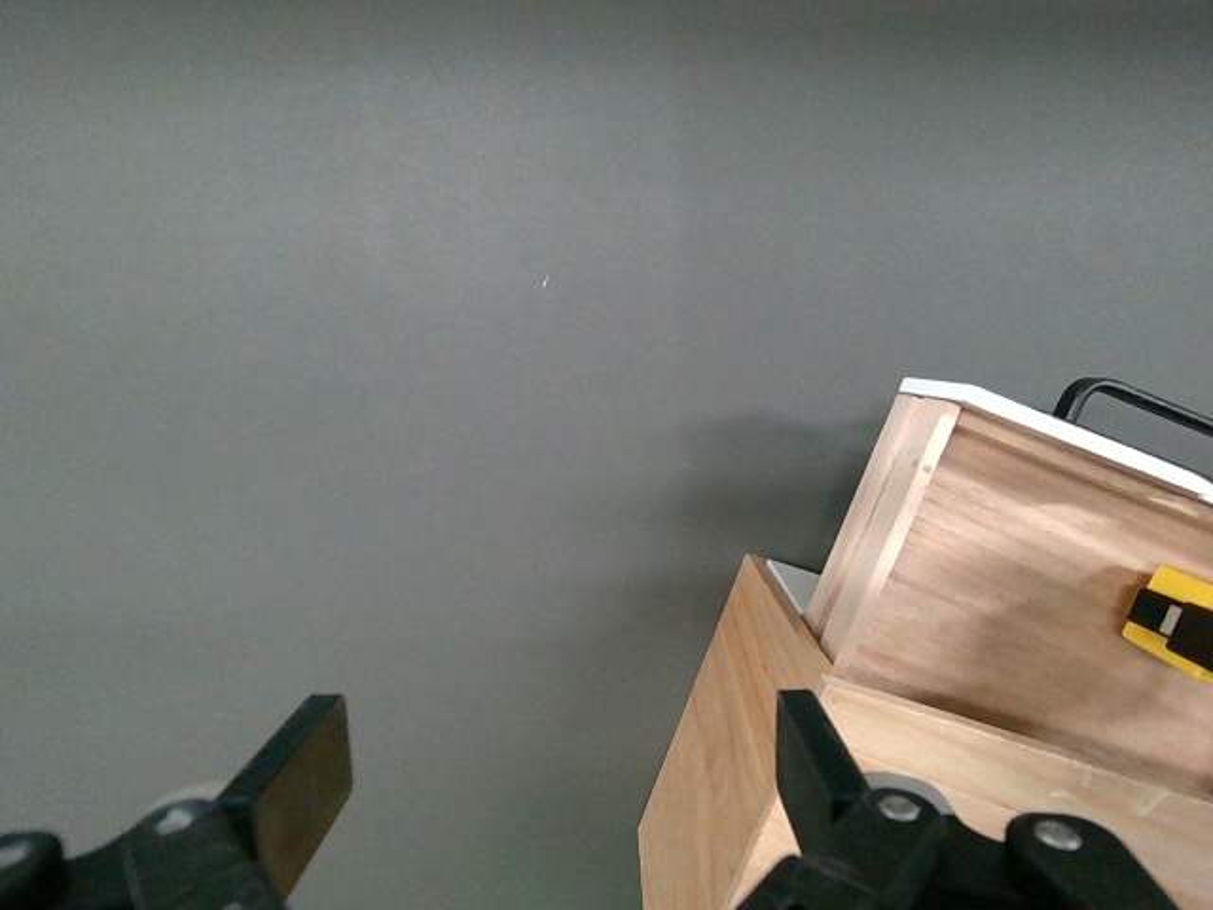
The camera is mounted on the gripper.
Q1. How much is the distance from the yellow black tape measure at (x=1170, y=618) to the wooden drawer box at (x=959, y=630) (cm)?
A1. Looks like 10.7 centimetres.

